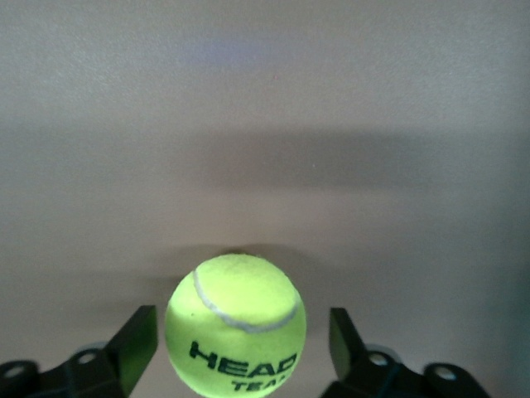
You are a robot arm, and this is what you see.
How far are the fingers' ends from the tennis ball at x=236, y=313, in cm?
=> 4 cm
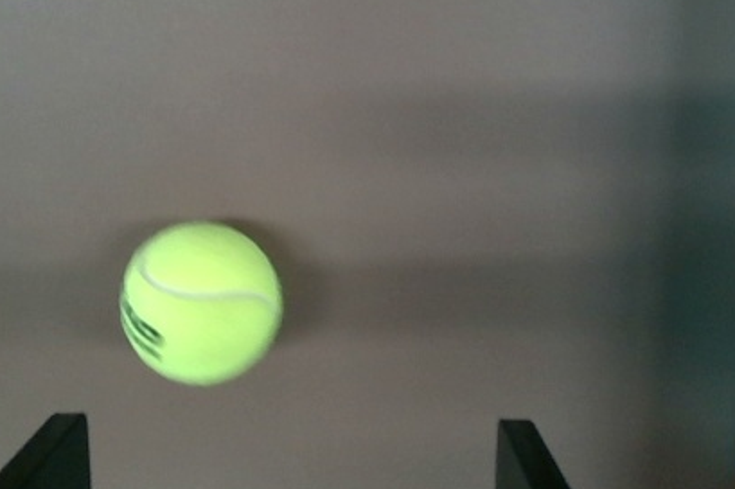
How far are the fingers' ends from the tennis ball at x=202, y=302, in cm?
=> 13 cm
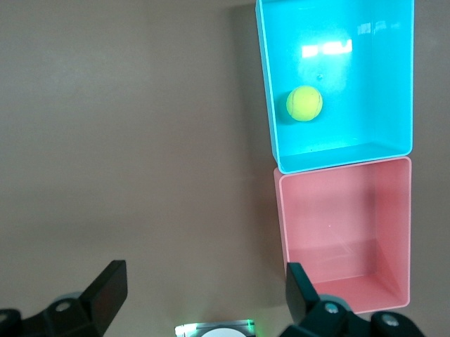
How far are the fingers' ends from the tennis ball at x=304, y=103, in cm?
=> 40 cm
